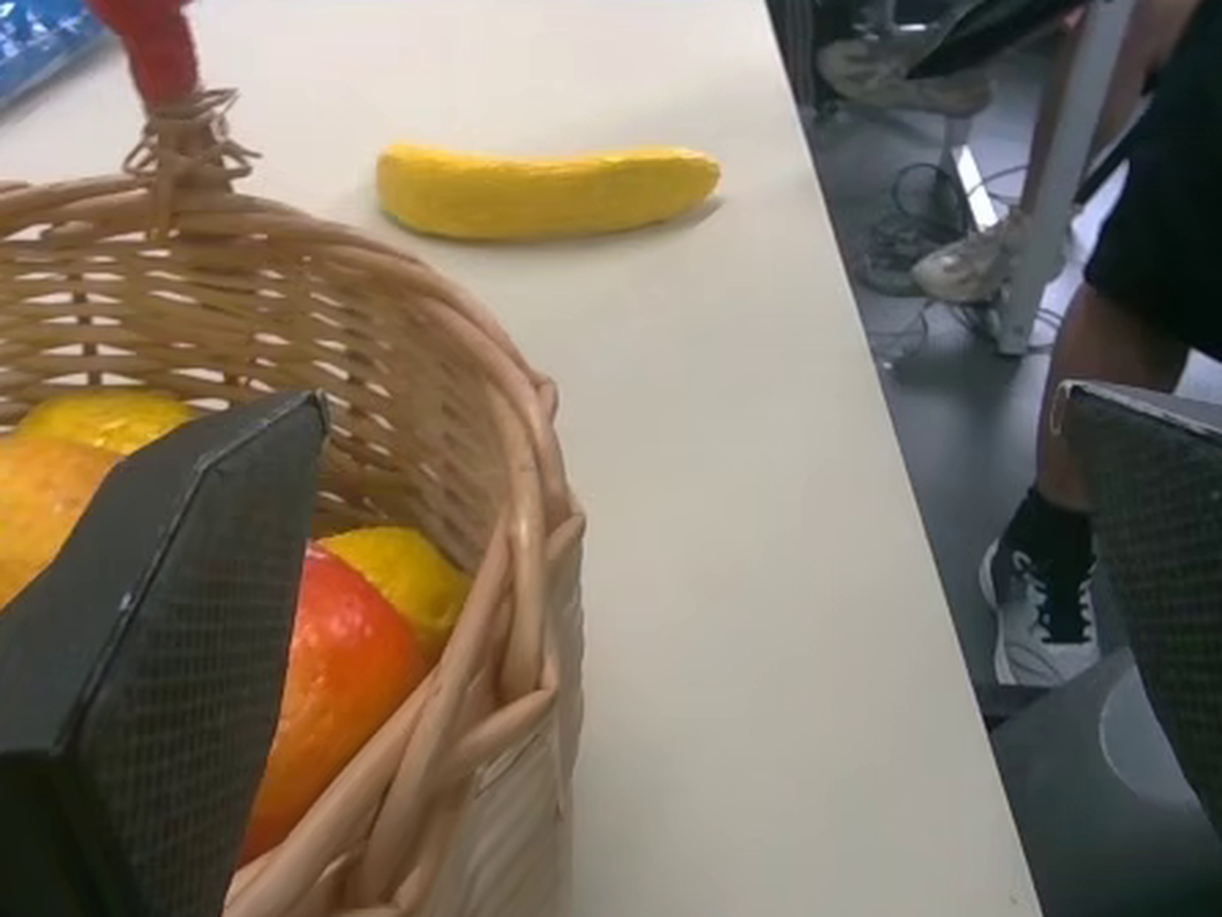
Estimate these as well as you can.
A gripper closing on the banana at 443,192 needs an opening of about 3 centimetres.
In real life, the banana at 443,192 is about 14 centimetres long.
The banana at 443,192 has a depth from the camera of 44 centimetres.
